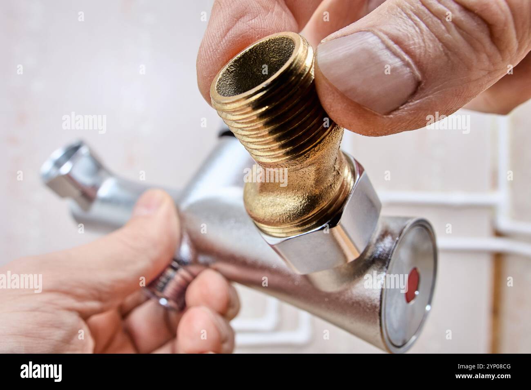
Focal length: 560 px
[request] For this image, determine the depth of the chrome hex nut at (334, 232). Roughly is fine. Tell me briefly.
[reply] Close to 136 mm.
[request] Estimate depth: the faucet body. Roughly is fine. Tell me briefly.
[reply] Close to 175 mm.
